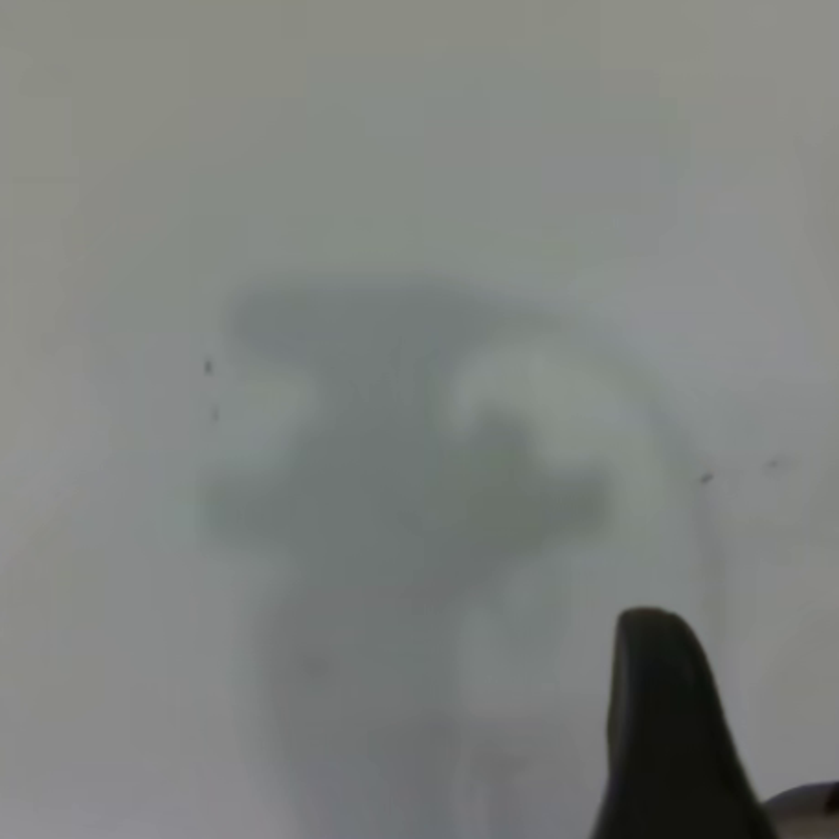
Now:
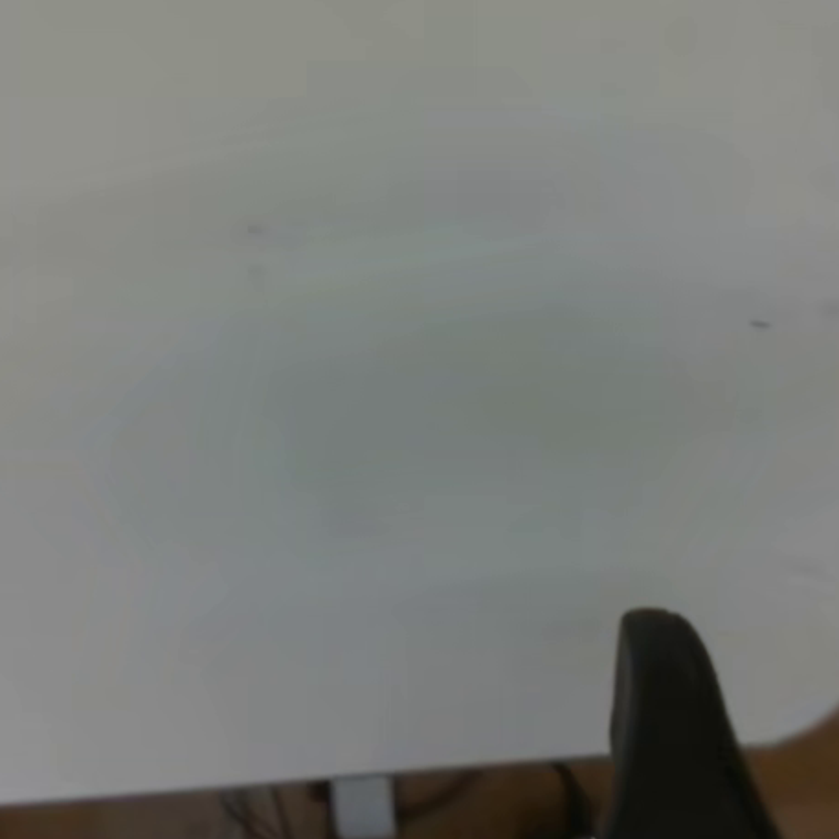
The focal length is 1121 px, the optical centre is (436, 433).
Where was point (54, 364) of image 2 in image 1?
[8, 517]
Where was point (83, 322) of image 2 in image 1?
[31, 472]
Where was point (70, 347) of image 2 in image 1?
[22, 500]
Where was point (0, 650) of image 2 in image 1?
[8, 789]
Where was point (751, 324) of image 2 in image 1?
[688, 478]
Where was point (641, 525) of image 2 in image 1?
[580, 671]
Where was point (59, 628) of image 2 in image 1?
[59, 770]
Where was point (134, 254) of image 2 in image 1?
[73, 397]
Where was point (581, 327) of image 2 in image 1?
[528, 480]
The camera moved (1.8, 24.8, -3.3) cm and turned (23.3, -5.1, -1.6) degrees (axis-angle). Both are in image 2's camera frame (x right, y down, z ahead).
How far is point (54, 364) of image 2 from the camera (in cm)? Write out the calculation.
Match in image 1: (8, 517)
Lens distortion: small
Corrected for the turn = (8, 517) rotated by (-23.3, 5.1, 1.6) degrees = (67, 995)
Shift in y = 995 - 364 = 631 px
Pixels from centre = 995 - 433 = 562 px
Depth = (focal length * move down - pixels from centre * move ahead) / shift = (1121 * 24.8 - 562 * (-3.3)) / 631 = (27800.8 - (-1854.6)) / 631 = 29655.4 / 631 = 47.0 cm
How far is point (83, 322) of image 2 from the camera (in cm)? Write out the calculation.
Match in image 1: (31, 472)
Lens distortion: small
Corrected for the turn = (31, 472) rotated by (-23.3, 5.1, 1.6) degrees = (99, 943)
Shift in y = 943 - 322 = 621 px
Pixels from centre = 943 - 433 = 510 px
Depth = (focal length * move down - pixels from centre * move ahead) / shift = (1121 * 24.8 - 510 * (-3.3)) / 621 = (27800.8 - (-1683)) / 621 = 29483.8 / 621 = 47.5 cm
